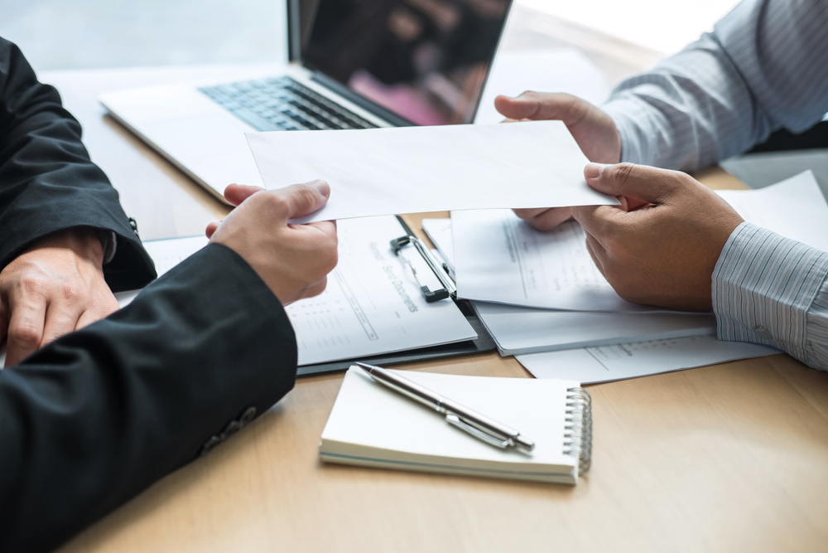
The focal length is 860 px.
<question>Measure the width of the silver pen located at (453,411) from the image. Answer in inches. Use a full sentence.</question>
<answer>The width across the silver pen located at (453,411) works out to 0.5 in.</answer>
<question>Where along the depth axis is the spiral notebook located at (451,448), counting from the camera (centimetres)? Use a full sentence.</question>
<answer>The distance between the lens and the spiral notebook located at (451,448) is 46.6 cm.</answer>
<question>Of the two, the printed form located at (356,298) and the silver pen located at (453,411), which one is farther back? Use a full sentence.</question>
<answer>Seen from the camera, of the printed form located at (356,298) and the silver pen located at (453,411) the further one is the printed form.</answer>
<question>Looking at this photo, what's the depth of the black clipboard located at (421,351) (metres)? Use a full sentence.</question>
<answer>The z-distance from the camera to the black clipboard located at (421,351) is 0.546 m.</answer>
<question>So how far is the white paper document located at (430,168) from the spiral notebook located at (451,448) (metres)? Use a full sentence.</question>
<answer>The distance of the white paper document located at (430,168) from the spiral notebook located at (451,448) is about 0.196 m.</answer>
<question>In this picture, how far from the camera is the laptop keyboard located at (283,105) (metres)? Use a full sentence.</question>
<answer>The z-distance from the camera to the laptop keyboard located at (283,105) is 0.869 m.</answer>
